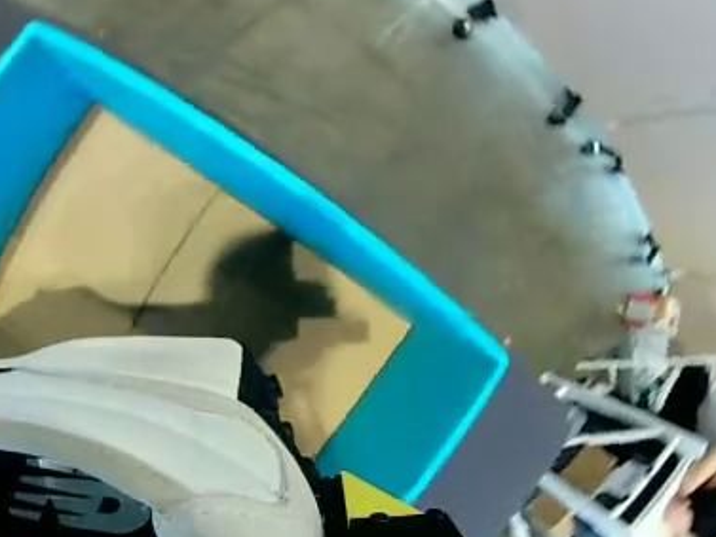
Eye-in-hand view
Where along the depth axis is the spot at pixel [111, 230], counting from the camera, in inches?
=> The depth is 11.3 inches.
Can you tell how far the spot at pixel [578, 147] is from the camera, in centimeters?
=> Looks like 145.3 centimeters.
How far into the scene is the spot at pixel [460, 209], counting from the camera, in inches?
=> Maybe 50.5 inches.
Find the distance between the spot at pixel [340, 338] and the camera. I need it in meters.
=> It's roughly 0.352 meters from the lens.
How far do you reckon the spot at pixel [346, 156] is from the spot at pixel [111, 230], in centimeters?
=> It's about 93.6 centimeters.
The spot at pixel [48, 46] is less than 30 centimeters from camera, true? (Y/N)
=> Y
